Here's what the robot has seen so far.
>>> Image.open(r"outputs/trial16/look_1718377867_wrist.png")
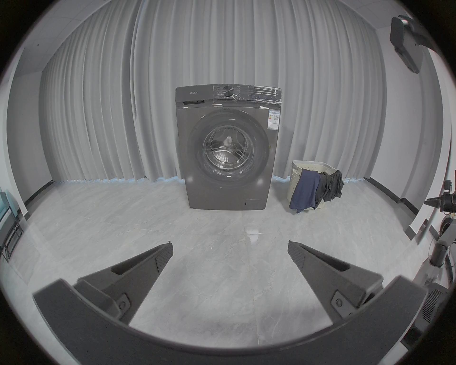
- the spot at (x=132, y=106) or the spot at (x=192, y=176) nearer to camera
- The spot at (x=192, y=176).
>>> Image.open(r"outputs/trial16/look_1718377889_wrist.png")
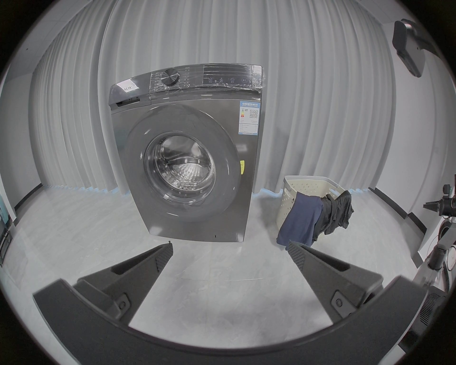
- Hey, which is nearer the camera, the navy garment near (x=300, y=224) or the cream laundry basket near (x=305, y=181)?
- The navy garment.
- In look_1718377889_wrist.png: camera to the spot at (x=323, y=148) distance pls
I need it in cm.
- 94.9 centimeters.
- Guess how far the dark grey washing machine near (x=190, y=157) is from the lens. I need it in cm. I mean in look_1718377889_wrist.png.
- 48.7 centimeters.
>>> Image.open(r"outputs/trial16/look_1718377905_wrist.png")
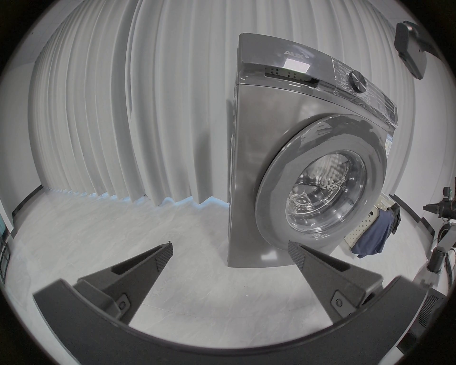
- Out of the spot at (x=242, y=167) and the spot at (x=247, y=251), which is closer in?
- The spot at (x=242, y=167).
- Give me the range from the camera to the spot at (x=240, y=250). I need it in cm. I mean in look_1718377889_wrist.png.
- 65.2 centimeters.
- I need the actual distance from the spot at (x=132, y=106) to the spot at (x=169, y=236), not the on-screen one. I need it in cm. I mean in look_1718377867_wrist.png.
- 133.5 centimeters.
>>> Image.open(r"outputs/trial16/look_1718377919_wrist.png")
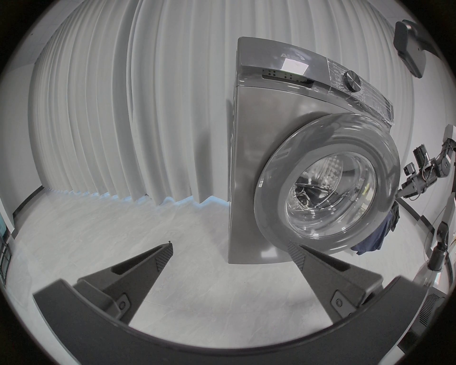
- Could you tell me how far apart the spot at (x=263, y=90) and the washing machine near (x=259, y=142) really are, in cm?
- 11.6 centimeters.
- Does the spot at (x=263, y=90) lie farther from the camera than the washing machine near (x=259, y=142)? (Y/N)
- N.
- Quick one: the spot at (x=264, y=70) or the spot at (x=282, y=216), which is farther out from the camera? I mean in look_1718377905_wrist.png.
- The spot at (x=282, y=216).
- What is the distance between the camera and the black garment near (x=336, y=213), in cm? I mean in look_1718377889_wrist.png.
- 51.4 centimeters.
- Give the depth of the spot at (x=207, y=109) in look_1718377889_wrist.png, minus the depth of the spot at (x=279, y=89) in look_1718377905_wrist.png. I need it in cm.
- 16.3 centimeters.
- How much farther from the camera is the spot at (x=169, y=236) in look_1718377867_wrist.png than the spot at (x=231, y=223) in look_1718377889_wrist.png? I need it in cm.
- 11.2 centimeters.
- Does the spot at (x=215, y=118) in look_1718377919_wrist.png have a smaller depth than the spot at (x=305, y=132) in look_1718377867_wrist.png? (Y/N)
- Y.
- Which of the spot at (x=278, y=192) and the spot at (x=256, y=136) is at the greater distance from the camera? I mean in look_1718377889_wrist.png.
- The spot at (x=278, y=192).
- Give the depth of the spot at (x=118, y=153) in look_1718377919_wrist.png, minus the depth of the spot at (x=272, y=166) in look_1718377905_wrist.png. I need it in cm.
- 51.3 centimeters.
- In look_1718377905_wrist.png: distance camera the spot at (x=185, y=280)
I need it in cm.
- 47.8 centimeters.
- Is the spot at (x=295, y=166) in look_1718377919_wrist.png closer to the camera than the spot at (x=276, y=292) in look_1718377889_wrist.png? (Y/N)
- Y.
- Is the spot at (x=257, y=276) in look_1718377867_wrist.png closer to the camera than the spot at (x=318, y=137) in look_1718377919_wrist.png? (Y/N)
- N.
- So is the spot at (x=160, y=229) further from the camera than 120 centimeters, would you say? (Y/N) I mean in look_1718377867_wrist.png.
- N.
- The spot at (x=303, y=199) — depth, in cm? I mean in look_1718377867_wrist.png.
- 79.1 centimeters.
